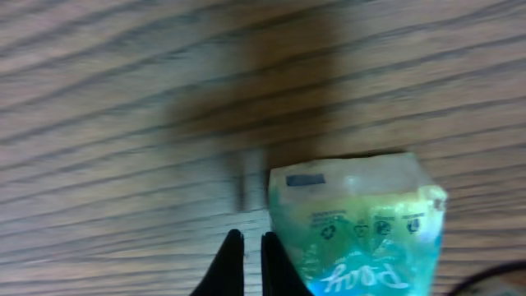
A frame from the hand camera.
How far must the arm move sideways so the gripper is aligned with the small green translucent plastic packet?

Right 0.030 metres.

